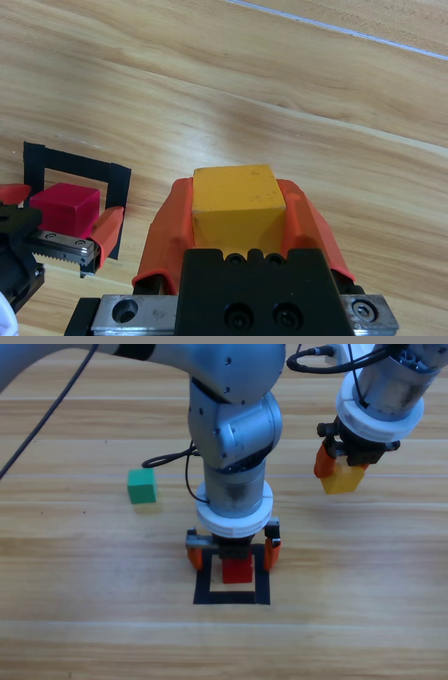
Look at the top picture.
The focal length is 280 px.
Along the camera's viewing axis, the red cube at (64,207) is twenty-two centimetres out.
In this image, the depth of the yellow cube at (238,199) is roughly twelve centimetres.
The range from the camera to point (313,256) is eight centimetres.
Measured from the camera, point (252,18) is twenty-one centimetres away.
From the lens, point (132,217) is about twenty-seven centimetres away.
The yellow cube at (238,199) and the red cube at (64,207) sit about seventeen centimetres from each other.
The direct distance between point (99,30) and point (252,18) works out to twelve centimetres.
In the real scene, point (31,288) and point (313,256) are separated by nineteen centimetres, point to point.
